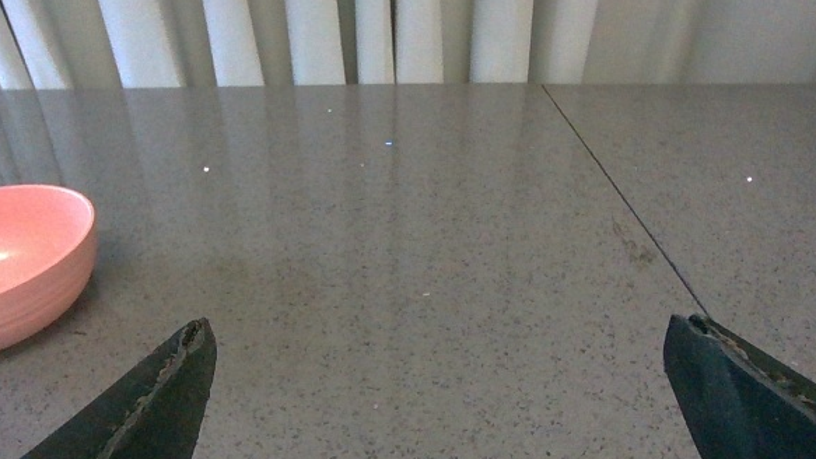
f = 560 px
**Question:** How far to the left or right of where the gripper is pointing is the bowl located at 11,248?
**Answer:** Estimate: 26.4cm to the left.

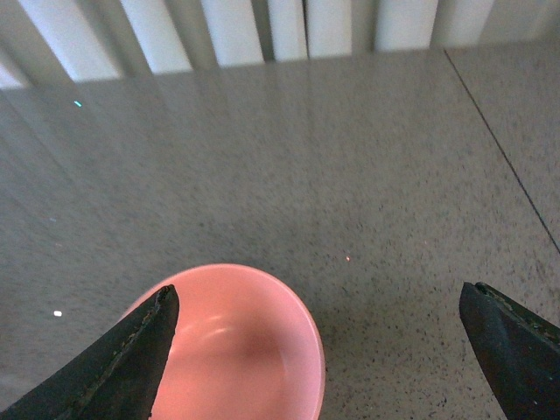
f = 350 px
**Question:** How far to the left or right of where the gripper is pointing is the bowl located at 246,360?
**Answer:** Estimate: 3.3cm to the left.

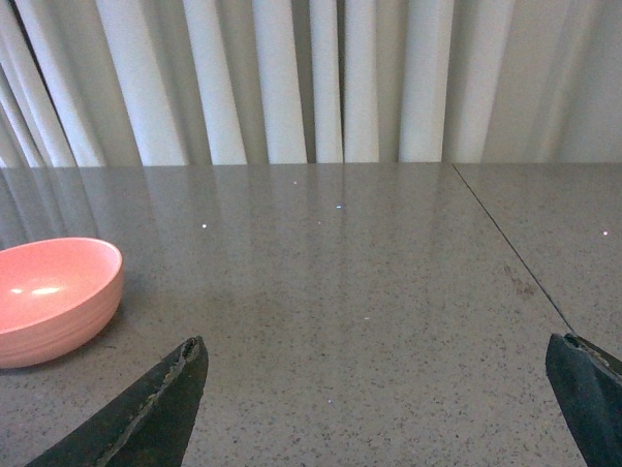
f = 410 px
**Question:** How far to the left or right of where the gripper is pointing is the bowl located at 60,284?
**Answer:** Estimate: 26.5cm to the left.

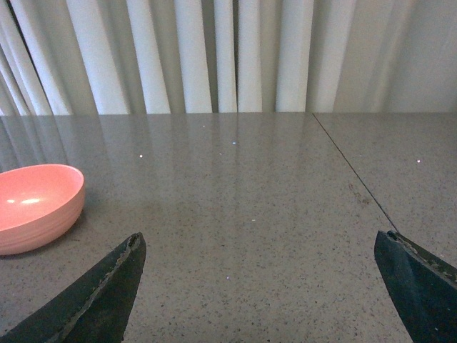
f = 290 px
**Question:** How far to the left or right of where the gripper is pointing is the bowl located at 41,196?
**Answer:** Estimate: 26.3cm to the left.

